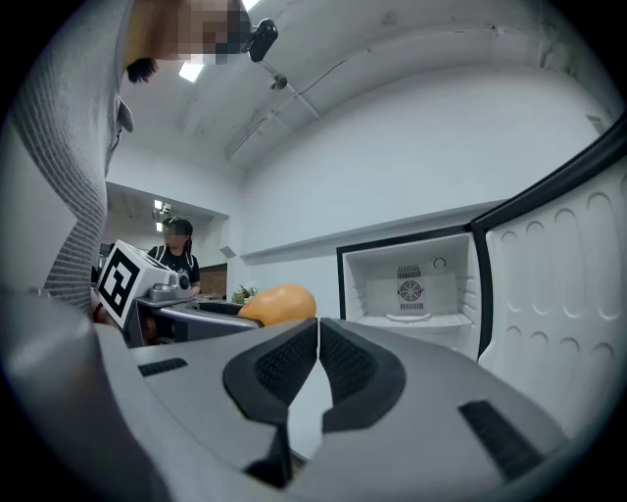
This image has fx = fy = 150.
estimated depth of the fruit @ (277, 303): 0.13 m
the spot at pixel (355, 224)–the fruit @ (277, 303) distance: 1.09 m
camera-nearest of the spot at pixel (261, 310) and the spot at pixel (246, 176): The spot at pixel (261, 310)
distance camera to the spot at pixel (205, 232): 3.28 m
distant one of the spot at pixel (355, 224), the spot at pixel (211, 169): The spot at pixel (211, 169)
dist the spot at pixel (211, 169) to the spot at pixel (295, 253): 2.00 m
sensor-to-spot at pixel (277, 119) distance: 1.56 m
d(the spot at pixel (246, 176), the spot at pixel (205, 232)): 1.99 m
